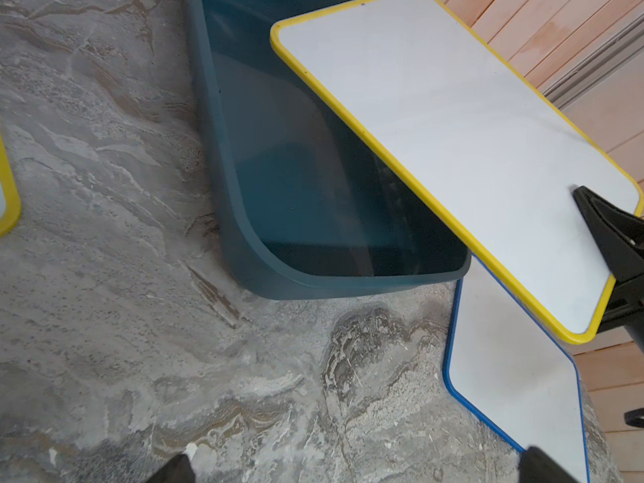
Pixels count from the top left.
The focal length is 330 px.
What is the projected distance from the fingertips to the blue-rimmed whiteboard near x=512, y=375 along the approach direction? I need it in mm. 263
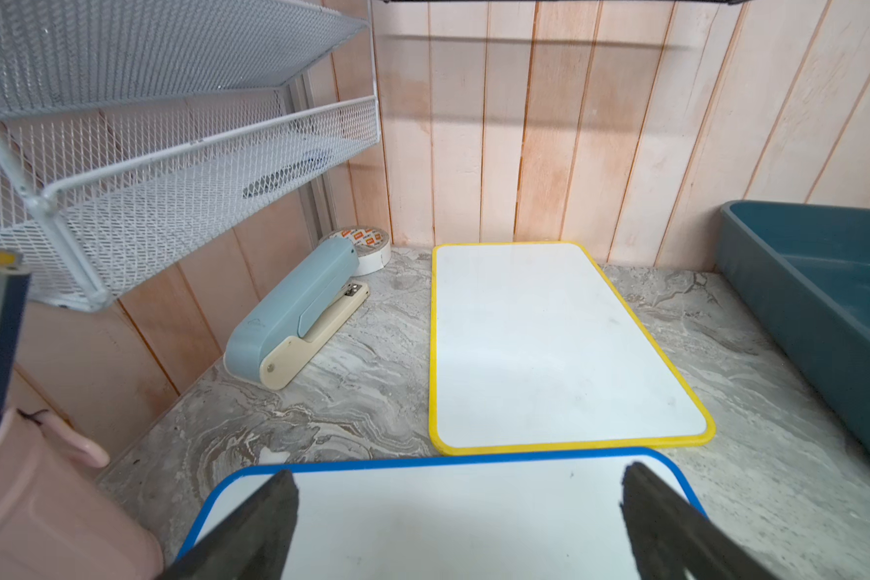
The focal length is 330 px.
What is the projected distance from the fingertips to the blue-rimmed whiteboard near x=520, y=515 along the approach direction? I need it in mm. 58
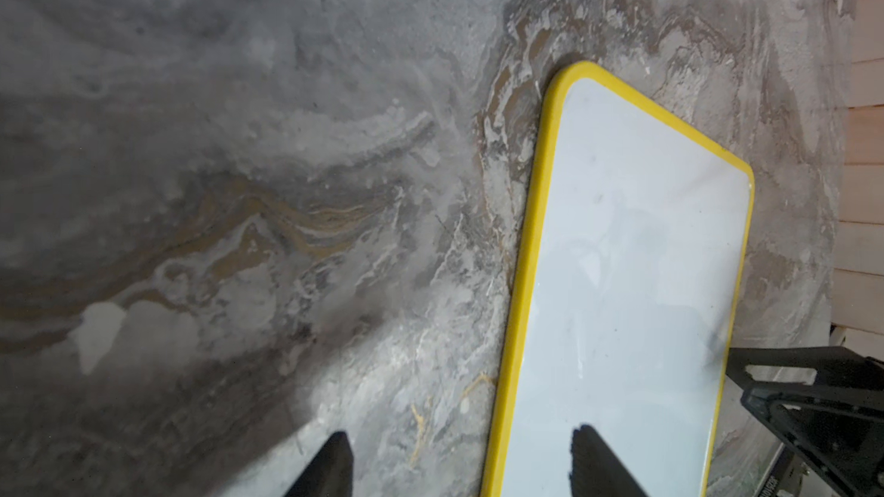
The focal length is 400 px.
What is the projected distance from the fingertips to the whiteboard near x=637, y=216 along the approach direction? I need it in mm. 108
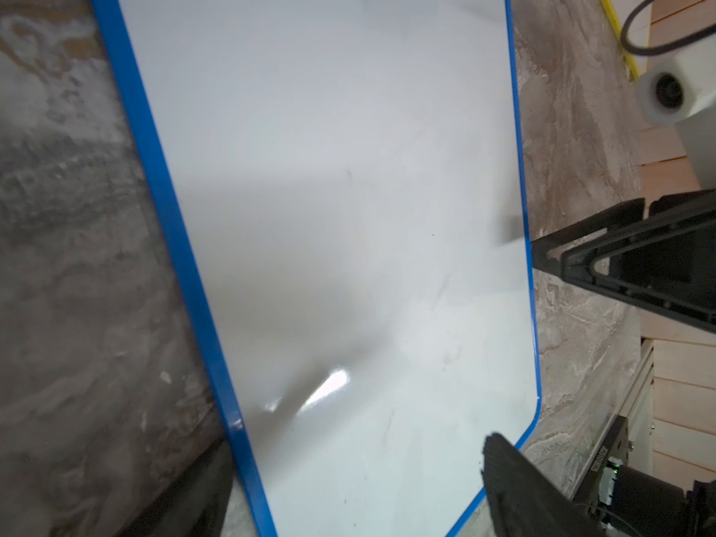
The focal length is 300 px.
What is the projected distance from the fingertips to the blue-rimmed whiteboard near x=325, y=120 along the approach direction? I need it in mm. 61
